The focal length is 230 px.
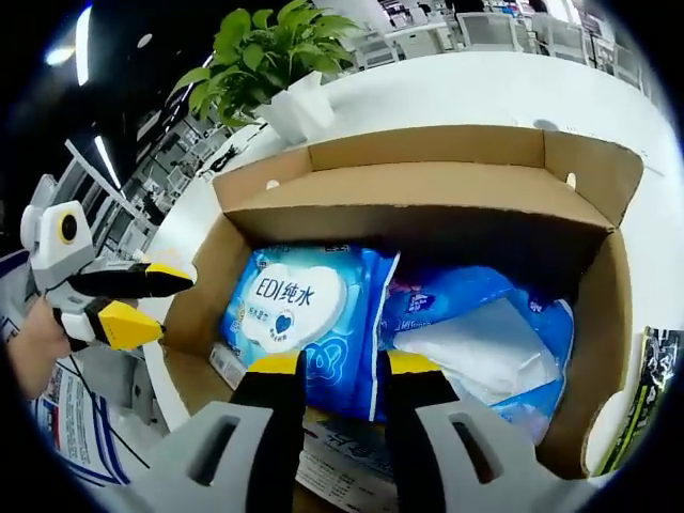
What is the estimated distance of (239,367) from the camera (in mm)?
167

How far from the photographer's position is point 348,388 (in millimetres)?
106

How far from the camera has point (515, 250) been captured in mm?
81

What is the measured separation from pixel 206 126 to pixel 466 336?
6.704m

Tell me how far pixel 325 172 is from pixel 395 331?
0.221 m

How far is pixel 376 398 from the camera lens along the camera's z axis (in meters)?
0.098

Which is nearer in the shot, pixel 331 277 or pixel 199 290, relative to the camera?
pixel 331 277

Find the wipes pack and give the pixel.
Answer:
[304,310]

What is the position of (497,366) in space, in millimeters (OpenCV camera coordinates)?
(68, 50, 73)

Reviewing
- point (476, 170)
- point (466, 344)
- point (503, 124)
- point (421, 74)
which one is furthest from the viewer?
point (421, 74)

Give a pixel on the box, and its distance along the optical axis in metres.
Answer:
(428, 151), 0.208 metres

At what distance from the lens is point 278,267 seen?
0.630 feet

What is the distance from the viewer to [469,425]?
42 mm

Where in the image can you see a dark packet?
(642, 395)

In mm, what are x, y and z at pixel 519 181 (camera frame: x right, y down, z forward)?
(113, -46, 106)

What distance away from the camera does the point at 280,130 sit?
0.441 m

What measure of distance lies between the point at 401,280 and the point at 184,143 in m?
6.617

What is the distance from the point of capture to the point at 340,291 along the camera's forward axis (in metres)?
0.139

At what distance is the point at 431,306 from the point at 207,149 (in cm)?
592.9

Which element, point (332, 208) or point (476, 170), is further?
point (476, 170)
